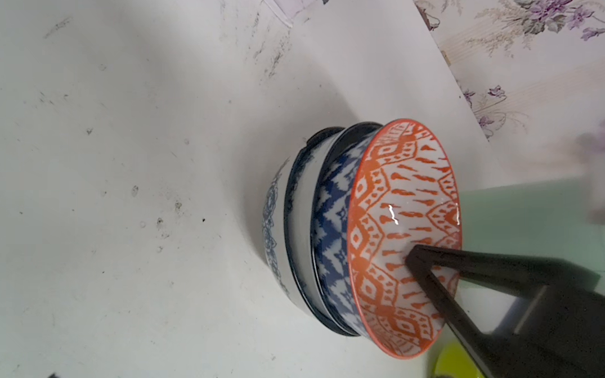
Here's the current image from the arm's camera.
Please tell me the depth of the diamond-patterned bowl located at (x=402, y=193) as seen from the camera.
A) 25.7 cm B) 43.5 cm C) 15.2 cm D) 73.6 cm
A) 25.7 cm
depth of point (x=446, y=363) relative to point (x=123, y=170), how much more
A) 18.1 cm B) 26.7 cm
A) 18.1 cm
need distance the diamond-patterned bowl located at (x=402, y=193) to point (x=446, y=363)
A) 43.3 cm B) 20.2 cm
B) 20.2 cm
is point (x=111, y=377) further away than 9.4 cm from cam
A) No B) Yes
B) Yes
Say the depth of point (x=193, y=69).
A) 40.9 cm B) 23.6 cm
B) 23.6 cm
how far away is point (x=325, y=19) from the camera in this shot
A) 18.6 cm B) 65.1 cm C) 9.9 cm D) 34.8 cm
D) 34.8 cm
